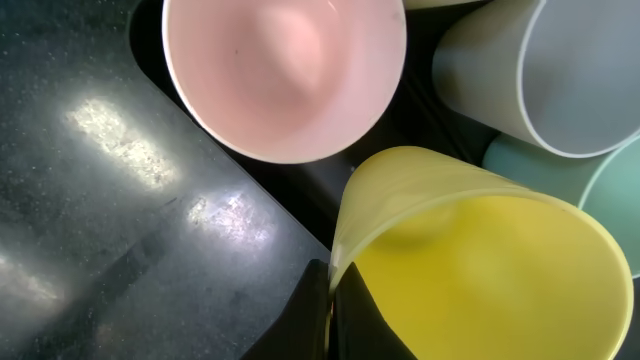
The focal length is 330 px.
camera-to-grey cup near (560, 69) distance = 17 cm
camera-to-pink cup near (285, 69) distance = 18 cm
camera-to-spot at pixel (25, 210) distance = 18 cm
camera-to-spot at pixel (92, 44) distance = 17 cm
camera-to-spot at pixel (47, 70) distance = 16 cm
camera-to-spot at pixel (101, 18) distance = 16 cm
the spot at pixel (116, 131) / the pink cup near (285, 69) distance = 10 cm
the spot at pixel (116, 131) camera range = 18 cm
